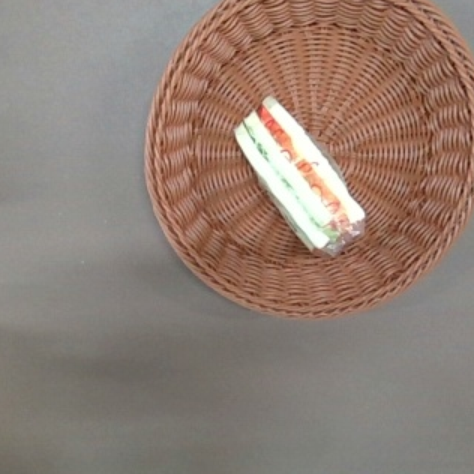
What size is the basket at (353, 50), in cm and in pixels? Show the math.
True span ≈ 29.2 cm
Edge pixels: (191, 269), (443, 16)
Span in pixels = √((443 − 191)² + (269 − 16)²) = 357 px
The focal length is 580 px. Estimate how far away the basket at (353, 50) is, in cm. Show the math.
Distance from the camera = focal length × true span ÷ span in pixels = 580 × 29.2 ÷ 357 = 47.4 cm
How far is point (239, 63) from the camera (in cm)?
51.9
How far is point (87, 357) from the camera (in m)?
0.623
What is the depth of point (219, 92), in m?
0.526
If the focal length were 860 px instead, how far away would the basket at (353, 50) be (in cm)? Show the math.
Distance from the camera = focal length × true span ÷ span in pixels = 860 × 29.2 ÷ 357 = 70.3 cm
